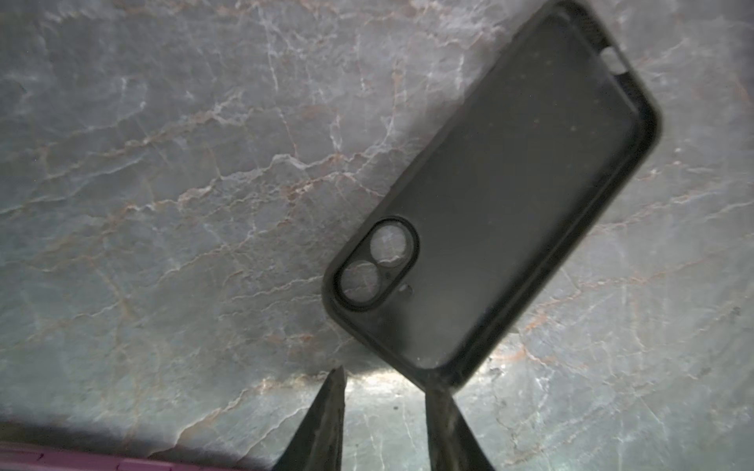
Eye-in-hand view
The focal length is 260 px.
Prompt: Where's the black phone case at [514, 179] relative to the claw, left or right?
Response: right

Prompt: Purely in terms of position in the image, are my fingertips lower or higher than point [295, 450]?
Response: higher

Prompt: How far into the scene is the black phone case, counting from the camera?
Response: 11.4 cm

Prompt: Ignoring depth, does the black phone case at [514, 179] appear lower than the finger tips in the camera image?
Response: no

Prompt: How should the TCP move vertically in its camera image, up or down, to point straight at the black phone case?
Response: up

